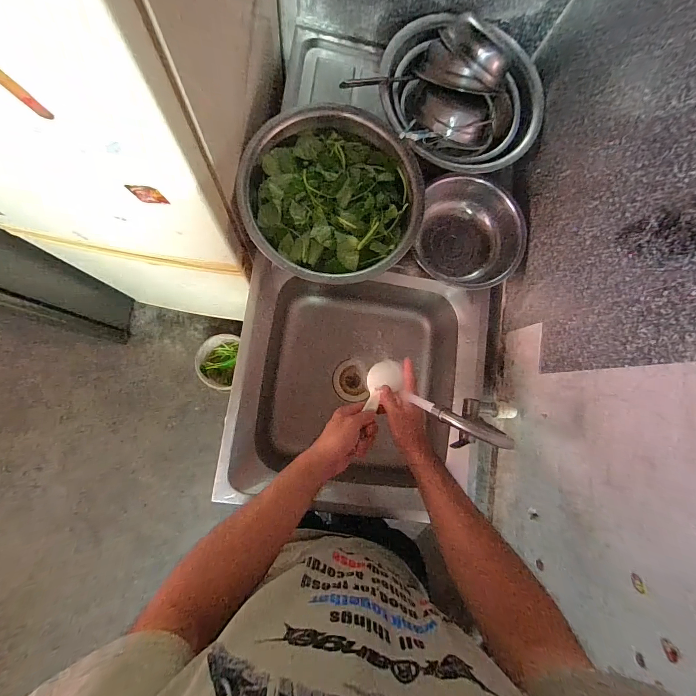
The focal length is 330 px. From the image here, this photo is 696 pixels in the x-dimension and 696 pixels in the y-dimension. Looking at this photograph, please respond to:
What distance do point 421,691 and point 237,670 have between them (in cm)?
13.5

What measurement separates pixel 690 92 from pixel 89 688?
2.787 ft

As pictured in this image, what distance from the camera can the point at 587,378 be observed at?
472 millimetres

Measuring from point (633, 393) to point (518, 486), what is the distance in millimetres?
269

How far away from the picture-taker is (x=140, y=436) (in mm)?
1409

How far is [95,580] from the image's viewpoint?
1286 mm

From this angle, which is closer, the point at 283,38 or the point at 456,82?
the point at 456,82

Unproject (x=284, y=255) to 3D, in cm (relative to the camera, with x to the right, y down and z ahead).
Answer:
(-11.6, -16.8, 60.1)

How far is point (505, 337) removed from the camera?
2.288ft

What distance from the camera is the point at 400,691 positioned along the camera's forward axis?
0.240m

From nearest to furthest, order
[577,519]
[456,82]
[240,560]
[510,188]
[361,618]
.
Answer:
[361,618] < [240,560] < [577,519] < [456,82] < [510,188]

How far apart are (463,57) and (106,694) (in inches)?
38.05

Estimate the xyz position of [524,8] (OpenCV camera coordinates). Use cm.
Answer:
(35.5, -68.5, 66.6)

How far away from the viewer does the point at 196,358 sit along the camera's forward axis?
1.286 m

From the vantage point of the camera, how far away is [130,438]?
4.611 feet

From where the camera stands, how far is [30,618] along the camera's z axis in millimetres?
1264

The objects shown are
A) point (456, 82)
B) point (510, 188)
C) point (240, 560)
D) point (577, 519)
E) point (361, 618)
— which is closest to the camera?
point (361, 618)

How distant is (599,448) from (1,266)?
5.020 ft

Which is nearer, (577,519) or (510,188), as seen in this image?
(577,519)

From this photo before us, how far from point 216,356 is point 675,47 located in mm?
1393

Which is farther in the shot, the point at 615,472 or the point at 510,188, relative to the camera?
the point at 510,188

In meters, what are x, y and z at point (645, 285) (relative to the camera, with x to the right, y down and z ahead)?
(0.370, -0.078, 0.411)

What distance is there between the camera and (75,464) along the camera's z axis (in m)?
1.367
